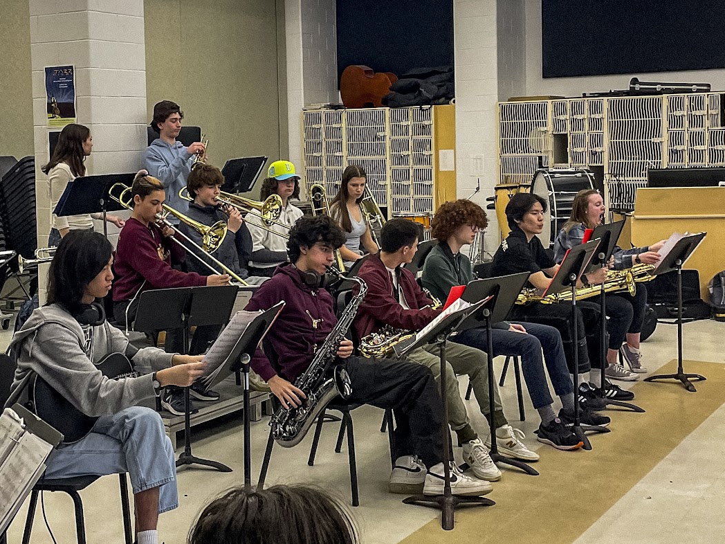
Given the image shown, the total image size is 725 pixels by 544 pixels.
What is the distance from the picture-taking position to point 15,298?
854cm

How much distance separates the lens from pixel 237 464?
4.35m

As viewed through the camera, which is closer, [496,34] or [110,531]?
[110,531]

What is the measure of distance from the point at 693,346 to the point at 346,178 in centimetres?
264

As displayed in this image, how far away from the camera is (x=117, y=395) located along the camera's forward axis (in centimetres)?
290

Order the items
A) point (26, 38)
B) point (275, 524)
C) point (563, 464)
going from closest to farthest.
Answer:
1. point (275, 524)
2. point (563, 464)
3. point (26, 38)

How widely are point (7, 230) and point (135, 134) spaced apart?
2103 mm

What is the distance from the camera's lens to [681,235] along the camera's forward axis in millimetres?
5406

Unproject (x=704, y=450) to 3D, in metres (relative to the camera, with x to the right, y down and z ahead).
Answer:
(1.57, 0.82, 4.41)

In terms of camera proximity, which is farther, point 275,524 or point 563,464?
point 563,464

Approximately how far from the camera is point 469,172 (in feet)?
33.1

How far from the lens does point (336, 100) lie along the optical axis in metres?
11.5

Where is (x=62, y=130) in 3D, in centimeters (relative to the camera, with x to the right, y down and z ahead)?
(-181, -85, 581)

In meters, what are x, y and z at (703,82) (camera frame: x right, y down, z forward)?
(3.38, -1.88, 9.56)

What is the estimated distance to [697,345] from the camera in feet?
21.7

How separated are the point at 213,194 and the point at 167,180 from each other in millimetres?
1005

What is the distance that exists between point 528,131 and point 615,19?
1532 mm

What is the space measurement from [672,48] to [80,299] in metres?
8.13

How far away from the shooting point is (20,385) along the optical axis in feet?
9.36

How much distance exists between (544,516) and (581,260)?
1369 millimetres

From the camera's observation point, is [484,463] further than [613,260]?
No

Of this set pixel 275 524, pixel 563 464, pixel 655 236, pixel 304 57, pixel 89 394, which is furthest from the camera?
pixel 304 57

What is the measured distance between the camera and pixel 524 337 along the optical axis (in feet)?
14.8
